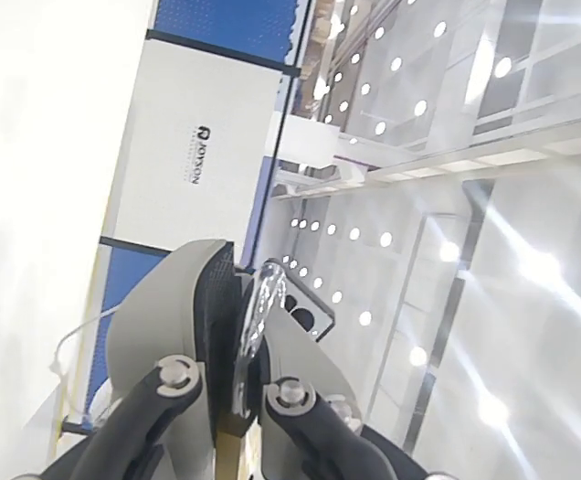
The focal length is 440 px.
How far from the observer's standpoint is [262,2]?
2758mm

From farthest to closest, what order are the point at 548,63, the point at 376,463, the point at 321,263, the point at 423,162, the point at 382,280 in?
the point at 321,263 → the point at 382,280 → the point at 423,162 → the point at 548,63 → the point at 376,463

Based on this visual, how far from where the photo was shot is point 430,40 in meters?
5.633

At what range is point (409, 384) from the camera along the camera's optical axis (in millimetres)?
5392

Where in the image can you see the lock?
(227,464)

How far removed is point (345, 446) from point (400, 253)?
6066mm

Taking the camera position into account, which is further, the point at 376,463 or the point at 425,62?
the point at 425,62

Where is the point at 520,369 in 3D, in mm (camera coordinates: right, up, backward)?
(2209, -1247, -4272)

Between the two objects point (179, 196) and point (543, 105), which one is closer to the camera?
point (179, 196)

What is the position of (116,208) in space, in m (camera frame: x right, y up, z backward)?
(-1.133, 0.214, -2.785)

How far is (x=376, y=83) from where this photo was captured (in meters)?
6.559

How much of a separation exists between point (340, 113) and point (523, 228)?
3360 mm

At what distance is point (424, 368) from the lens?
526.9cm

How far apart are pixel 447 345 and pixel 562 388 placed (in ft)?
4.361

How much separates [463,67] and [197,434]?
5696mm

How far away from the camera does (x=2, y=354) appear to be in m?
0.357

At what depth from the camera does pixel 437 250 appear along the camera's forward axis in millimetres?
5429

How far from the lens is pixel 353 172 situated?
630.4 cm
